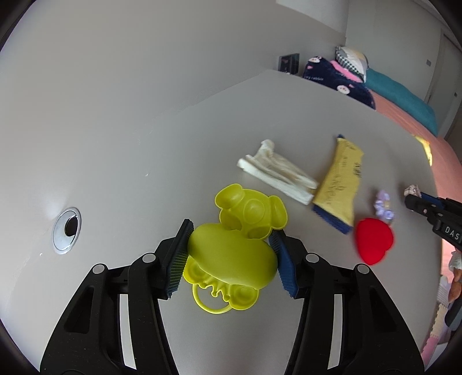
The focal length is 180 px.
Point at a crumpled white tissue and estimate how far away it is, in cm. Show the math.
Position in the image: (277, 170)
Opposite edges: (255, 154), (315, 191)
Apparent size = √((315 - 255)² + (191 - 154)²) = 70 px
Physical size ≈ 6.8 cm
Distance = focal length · physical size / apparent size = 180 · 6.8 / 70 = 17.5 cm
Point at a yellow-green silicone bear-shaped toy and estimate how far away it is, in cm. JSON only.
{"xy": [231, 260], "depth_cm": 8.3}
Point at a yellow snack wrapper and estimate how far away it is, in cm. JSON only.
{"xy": [341, 185], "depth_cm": 14.9}
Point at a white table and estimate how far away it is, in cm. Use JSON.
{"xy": [144, 130], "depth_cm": 23.9}
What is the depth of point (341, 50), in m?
1.09
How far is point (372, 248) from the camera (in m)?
0.11
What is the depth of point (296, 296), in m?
0.06
